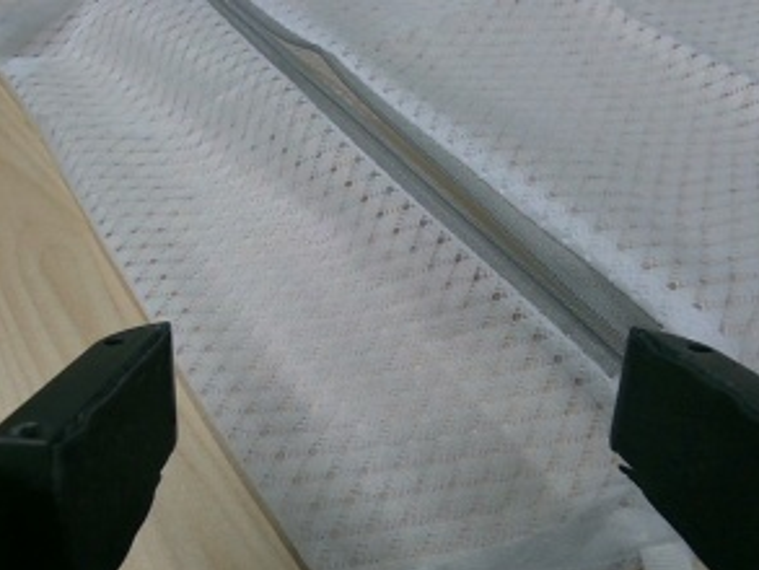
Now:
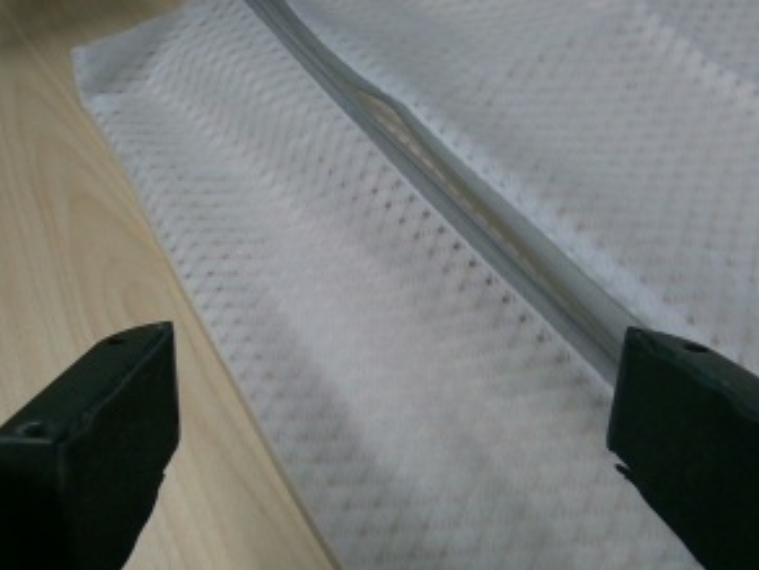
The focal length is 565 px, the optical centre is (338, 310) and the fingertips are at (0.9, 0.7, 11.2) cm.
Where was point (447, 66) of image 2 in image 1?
[376, 22]
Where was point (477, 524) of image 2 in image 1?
[440, 491]
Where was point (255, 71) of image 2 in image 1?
[179, 28]
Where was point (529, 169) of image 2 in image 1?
[468, 120]
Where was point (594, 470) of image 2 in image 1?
[555, 424]
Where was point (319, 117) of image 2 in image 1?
[246, 70]
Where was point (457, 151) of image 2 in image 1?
[390, 100]
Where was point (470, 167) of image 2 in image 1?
[408, 118]
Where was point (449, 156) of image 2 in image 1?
[383, 105]
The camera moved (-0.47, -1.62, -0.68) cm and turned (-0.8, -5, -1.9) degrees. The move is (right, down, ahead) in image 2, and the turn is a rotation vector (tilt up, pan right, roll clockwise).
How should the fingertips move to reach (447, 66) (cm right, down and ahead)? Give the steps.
In image 1: (376, 22)
Lens distortion: small
Without the rotation = (376, 22) rotated by (0.8, 5, 1.9) degrees = (436, 11)
Shift in y = 11 - 66 = -55 px
Pixels from centre = 11 - 310 = -299 px
Depth = (focal length * move down - pixels from centre * move ahead) / shift = (565 * (-1.62) - (-299) * (-0.68)) / (-55) = (-915.3 - 203.32) / (-55) = -1118.62 / (-55) = 20.3 cm
Right of the camera = (x - centre x) * depth / focal length = (447 - 338) * 20.3 / 565 = 3.9 cm
Down from the camera = (y - centre y) * depth / focal length = (66 - 310) * 20.3 / 565 = -8.8 cm
Offset = (right, down, depth) - fingertips = (3.9, -8.8, 20.3) - (0.9, 0.7, 11.2) = (3.0, -9.5, 9.1) cm
Between the fingers? no
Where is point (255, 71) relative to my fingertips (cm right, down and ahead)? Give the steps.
In image 1: (179, 28)
Lens distortion: small
Without the rotation = (179, 28) rotated by (0.8, 5, 1.9) degrees = (239, 20)
Shift in y = 20 - 71 = -51 px
Pixels from centre = 20 - 310 = -290 px
Depth = (focal length * move down - pixels from centre * move ahead) / shift = (565 * (-1.62) - (-290) * (-0.68)) / (-51) = (-915.3 - 197.2) / (-51) = -1112.5 / (-51) = 21.8 cm
Right of the camera = (x - centre x) * depth / focal length = (255 - 338) * 21.8 / 565 = -3.2 cm
Down from the camera = (y - centre y) * depth / focal length = (71 - 310) * 21.8 / 565 = -9.2 cm
Offset = (right, down, depth) - fingertips = (-3.2, -9.2, 21.8) - (0.9, 0.7, 11.2) = (-4.1, -9.9, 10.6) cm
Between the fingers? no
